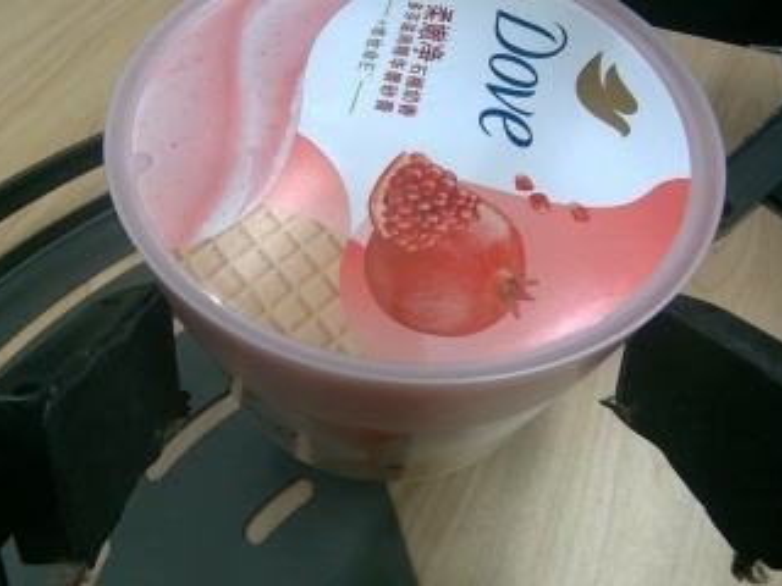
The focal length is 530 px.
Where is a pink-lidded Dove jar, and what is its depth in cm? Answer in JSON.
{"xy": [416, 177], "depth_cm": 7.1}
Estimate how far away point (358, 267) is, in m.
0.066
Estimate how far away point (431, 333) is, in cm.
6.1
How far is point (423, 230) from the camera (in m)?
0.068
